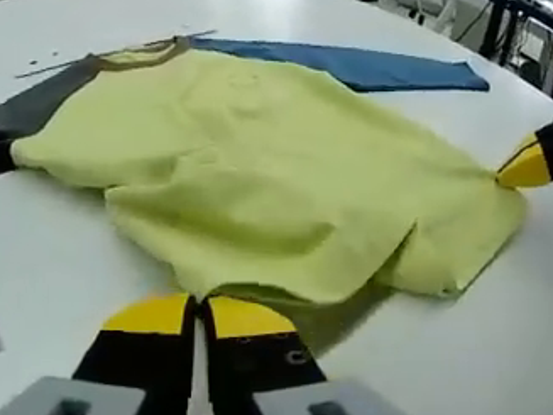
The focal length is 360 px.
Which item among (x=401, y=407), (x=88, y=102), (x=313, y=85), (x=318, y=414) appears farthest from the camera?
(x=313, y=85)

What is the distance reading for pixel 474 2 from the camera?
62.18 inches

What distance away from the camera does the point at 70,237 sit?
0.641ft

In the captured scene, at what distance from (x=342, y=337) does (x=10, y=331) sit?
176mm

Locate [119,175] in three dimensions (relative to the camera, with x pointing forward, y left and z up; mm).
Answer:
(219, 103, 20)

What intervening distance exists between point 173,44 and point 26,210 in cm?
29.8

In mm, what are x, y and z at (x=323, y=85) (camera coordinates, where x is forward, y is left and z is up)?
(342, -51, 119)

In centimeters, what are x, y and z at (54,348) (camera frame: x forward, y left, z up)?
(14.8, 10.6, -7.8)

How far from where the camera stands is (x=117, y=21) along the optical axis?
47.9cm

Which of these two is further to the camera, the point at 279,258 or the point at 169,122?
the point at 169,122

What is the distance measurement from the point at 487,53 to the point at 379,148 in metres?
0.757

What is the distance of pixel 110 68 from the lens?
1.126ft

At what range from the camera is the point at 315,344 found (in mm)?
177

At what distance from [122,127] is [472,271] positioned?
0.283m

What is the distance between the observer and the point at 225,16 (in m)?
0.528

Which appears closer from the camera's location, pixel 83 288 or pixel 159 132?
pixel 83 288

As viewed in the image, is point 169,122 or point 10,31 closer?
point 169,122

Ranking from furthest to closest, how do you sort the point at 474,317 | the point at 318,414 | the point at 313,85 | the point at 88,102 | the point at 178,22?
the point at 178,22 > the point at 313,85 > the point at 88,102 > the point at 474,317 > the point at 318,414

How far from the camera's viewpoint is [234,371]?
7.8 cm

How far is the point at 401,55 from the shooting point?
48.8 cm

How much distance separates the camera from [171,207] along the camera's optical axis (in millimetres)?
180

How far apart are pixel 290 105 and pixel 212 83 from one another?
0.267 feet

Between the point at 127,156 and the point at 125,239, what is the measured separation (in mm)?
61
